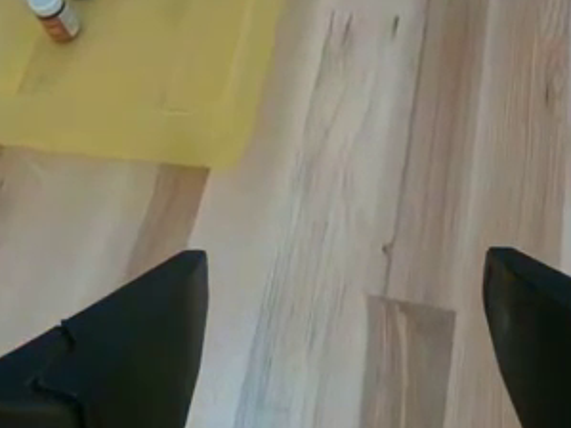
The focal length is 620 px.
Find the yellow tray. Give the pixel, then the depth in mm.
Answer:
(148, 64), 357 mm

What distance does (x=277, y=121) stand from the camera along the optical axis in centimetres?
33.0

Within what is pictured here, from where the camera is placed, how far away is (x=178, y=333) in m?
0.089

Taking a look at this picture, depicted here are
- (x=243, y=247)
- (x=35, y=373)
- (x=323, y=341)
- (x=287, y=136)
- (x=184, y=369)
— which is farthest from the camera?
(x=287, y=136)

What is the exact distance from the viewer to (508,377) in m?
0.097

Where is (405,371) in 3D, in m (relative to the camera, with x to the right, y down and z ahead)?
(0.052, 0.068, 0.273)

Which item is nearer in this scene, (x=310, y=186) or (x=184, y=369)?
(x=184, y=369)

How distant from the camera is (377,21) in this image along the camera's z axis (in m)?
0.347

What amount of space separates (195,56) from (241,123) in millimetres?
72

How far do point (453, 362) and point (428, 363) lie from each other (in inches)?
0.42

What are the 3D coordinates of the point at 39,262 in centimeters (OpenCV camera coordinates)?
(-12.5, 2.4, 31.8)

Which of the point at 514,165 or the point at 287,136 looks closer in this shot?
the point at 514,165

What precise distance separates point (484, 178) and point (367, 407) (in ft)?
0.401

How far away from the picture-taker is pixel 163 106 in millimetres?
343

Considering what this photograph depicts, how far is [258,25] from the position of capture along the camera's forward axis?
0.306 meters

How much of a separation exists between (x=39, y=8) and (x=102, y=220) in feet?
0.423

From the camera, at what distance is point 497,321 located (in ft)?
0.331

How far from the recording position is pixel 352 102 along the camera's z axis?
32.9 cm
